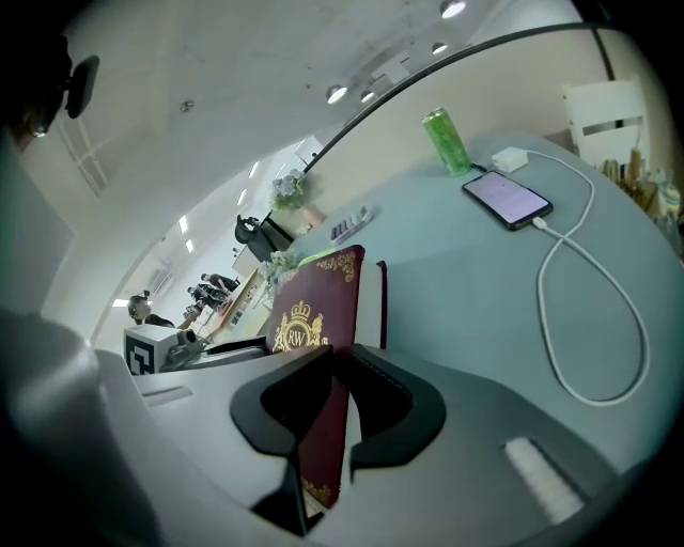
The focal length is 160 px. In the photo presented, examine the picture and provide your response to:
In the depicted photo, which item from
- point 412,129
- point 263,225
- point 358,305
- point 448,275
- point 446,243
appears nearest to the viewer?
point 358,305

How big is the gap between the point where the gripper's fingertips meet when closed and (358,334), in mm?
17

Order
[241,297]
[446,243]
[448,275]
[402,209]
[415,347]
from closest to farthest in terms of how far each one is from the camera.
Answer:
[415,347]
[448,275]
[446,243]
[402,209]
[241,297]

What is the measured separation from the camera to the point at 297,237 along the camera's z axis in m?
1.024

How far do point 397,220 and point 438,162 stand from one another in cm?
27.0

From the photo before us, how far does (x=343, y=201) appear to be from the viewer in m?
0.741

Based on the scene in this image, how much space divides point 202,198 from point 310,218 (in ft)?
8.058

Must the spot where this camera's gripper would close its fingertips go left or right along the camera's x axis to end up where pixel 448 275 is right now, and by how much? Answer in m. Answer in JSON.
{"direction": "right", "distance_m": 0.136}

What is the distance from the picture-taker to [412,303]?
19.2 centimetres

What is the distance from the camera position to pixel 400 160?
514 millimetres

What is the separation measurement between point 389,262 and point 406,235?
6.4 cm

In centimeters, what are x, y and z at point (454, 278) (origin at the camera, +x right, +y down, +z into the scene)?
(13.2, 1.5, 17.2)

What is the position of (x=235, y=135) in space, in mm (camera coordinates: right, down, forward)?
(-2021, -2432, 2151)

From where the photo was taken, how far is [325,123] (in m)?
4.040

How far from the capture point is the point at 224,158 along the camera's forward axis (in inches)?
82.75

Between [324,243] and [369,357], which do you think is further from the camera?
[324,243]

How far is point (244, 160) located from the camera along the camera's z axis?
2.400 metres

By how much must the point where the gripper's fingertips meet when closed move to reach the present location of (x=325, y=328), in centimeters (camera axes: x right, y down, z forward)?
(-0.8, -0.5, 1.2)

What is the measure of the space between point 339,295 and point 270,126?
428.7 centimetres

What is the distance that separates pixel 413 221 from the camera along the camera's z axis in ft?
0.985

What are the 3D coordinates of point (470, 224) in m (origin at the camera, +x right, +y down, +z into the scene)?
(0.185, -0.061, 0.198)

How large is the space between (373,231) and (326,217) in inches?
20.53

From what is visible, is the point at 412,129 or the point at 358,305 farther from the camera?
the point at 412,129

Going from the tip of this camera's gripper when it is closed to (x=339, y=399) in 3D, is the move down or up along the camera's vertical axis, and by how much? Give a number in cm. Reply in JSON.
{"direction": "down", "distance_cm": 4.2}

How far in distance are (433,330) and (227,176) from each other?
10.961 ft

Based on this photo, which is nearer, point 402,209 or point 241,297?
point 402,209

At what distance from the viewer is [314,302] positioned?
13.1cm
